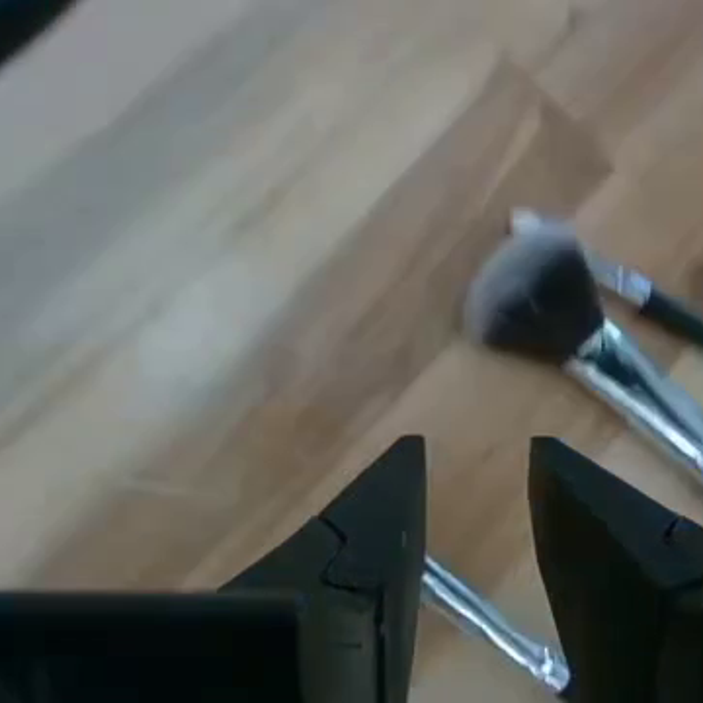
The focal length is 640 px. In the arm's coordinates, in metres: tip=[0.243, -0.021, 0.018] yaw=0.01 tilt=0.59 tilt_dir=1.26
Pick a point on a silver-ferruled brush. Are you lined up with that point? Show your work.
Silver-ferruled brush: at (477, 616)
Where the gripper would land: (438, 473)
Offset right in the picture ≈ 0.010 m
Offset up in the picture ≈ -0.031 m
Picture right, in the arm's axes = (cos(yaw), sin(yaw)) = (cos(0.01), sin(0.01)) = (1.000, 0.010)
Picture up, in the arm's axes = (-sin(yaw), cos(yaw)) = (-0.010, 1.000)
Move = offset right * picture right + offset up * picture up = 0.010 * (1.000, 0.010) + (-0.031) * (-0.010, 1.000) = (0.010, -0.031) m
Goal = tip + move = (0.243, -0.021) + (0.010, -0.031) = (0.253, -0.052) m
Length of the move = sqrt(0.010^2 + (-0.031)^2) = 0.033 m
Lined up (within 0.02 m)? 0.033 >= 0.02, so no
